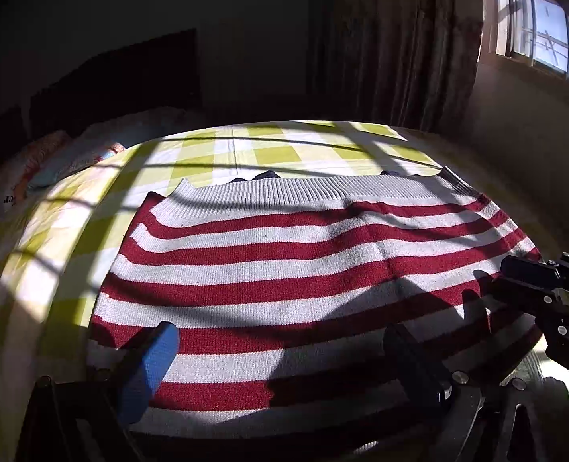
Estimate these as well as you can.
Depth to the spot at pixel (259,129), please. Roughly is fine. That's 41 centimetres.
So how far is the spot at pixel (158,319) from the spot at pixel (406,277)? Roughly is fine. Roughly 15 centimetres.
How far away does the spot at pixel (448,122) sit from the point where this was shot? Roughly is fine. Approximately 51 centimetres.
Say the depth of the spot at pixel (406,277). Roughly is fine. The camera is 14 centimetres from the spot at pixel (406,277).
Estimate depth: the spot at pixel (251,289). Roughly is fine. About 14 centimetres from the camera.
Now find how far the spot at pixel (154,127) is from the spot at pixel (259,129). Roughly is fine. I'd say 80 centimetres.
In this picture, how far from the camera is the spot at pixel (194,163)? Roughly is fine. 31 centimetres.
